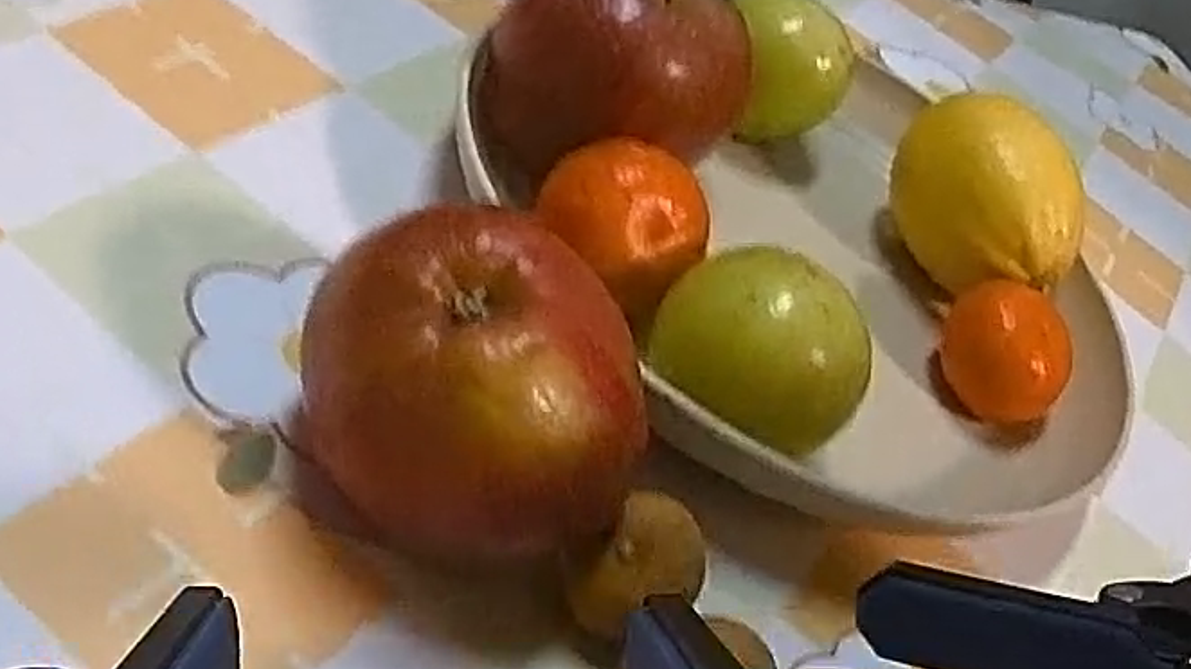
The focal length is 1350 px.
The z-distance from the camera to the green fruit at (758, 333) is 26 centimeters.
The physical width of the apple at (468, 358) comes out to 6 centimeters.
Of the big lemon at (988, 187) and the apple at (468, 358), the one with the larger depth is the big lemon.
